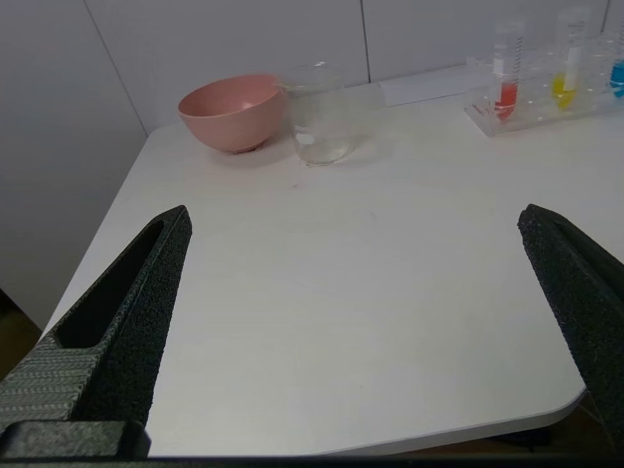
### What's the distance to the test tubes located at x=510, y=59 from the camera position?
0.456 m

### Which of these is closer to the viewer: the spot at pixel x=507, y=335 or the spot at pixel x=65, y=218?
the spot at pixel x=507, y=335

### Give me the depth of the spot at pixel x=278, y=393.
0.301 m

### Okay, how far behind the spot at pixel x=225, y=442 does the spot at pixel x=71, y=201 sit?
0.522 m

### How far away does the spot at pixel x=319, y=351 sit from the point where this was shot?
0.319 m

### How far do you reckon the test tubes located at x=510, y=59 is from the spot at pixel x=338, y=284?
0.322 m

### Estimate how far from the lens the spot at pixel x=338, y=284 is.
0.367 m

